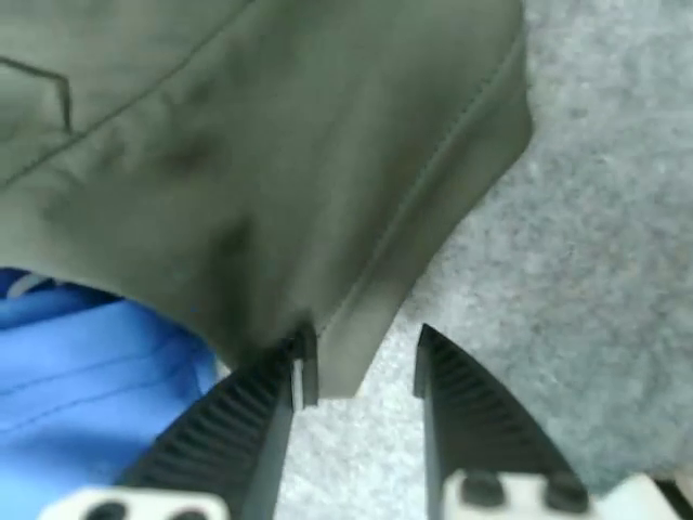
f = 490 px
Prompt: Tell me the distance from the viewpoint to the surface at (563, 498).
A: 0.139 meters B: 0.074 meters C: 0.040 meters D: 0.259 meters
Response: B

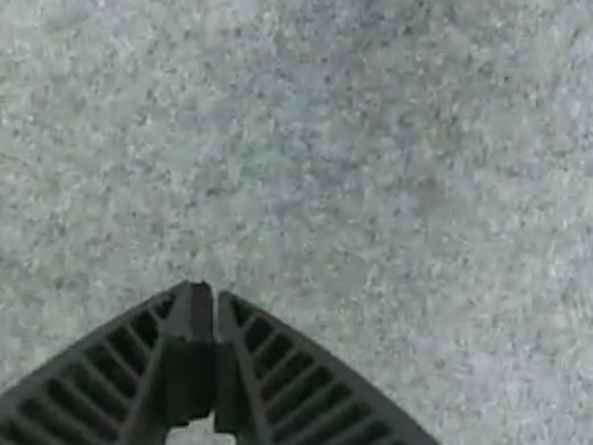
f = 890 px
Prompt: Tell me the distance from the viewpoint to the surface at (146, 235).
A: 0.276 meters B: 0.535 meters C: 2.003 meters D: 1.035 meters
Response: A

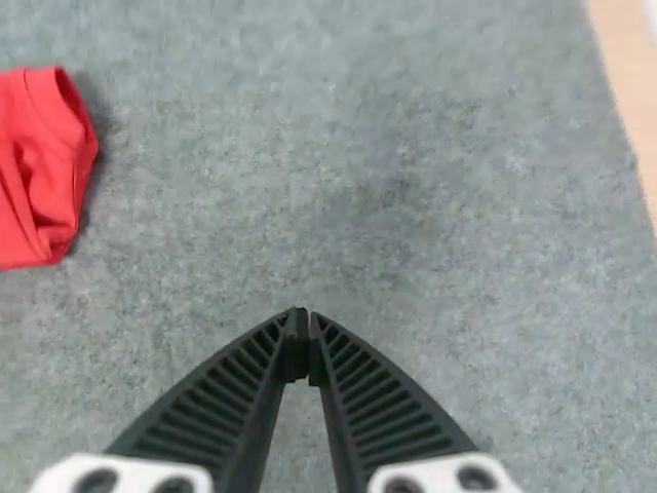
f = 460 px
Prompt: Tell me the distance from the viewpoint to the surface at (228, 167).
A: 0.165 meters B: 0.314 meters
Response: B

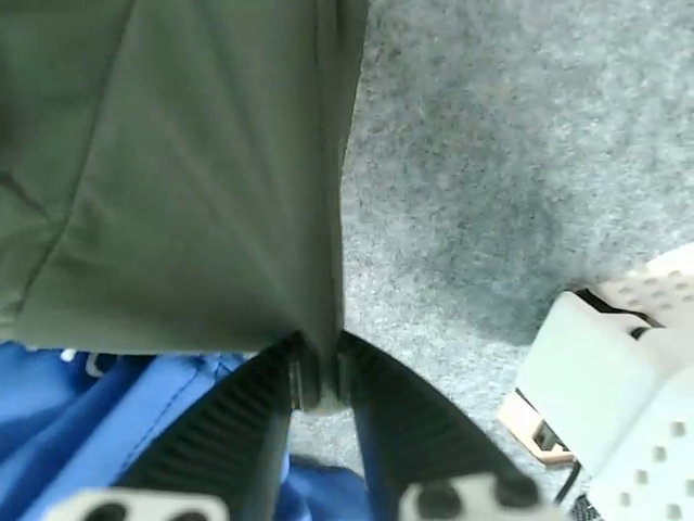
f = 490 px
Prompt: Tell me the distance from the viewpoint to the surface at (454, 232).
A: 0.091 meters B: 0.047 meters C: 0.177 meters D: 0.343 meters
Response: C

